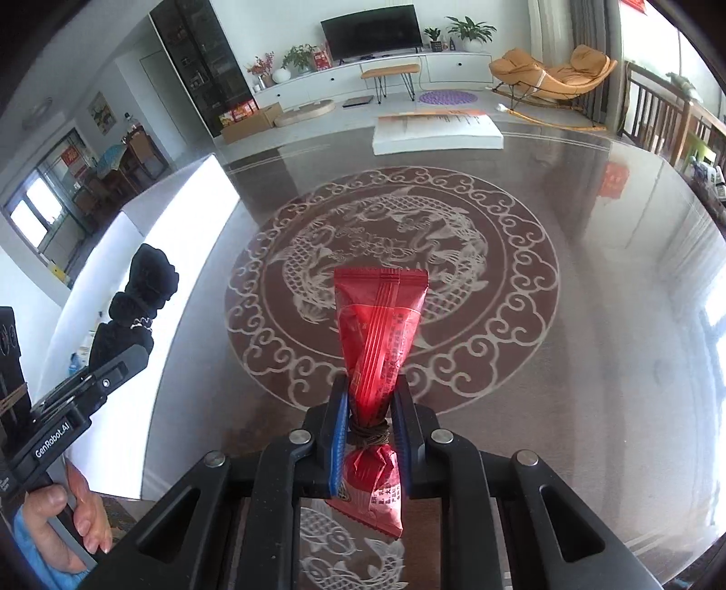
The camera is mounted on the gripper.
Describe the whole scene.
A gripper holds a red packet over a glossy dark table decorated with a circular pattern, while a hand holds another gripper device at the left. Behind the table is a bright living room with a television on a white cabinet, potted plants and a tan lounge chair.
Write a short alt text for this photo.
A black gripper holds a red shiny packet above a dark, patterned round table in a living room.
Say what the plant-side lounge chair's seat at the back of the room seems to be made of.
The seat looks like padded tan leather or a leather-like material.
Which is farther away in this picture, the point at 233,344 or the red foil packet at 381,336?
the point at 233,344
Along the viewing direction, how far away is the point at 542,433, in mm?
155 mm
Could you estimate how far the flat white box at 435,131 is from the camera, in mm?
355 mm
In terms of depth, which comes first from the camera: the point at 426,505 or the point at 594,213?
the point at 426,505
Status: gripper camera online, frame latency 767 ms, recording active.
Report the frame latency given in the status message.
767 ms
